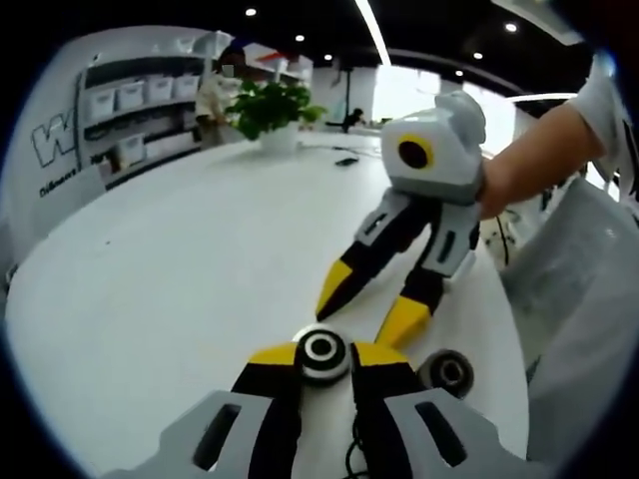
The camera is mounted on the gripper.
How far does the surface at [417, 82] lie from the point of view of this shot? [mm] 3528 millimetres, roughly.
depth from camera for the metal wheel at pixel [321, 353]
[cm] It's about 11.9 centimetres away.
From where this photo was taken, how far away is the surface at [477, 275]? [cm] About 20.7 centimetres from the camera.
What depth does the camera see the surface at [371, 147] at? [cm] 100.5 centimetres from the camera.
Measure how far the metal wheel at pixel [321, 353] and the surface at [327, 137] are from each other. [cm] Somewhere around 143.0 centimetres.
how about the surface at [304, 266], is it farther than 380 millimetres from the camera nope
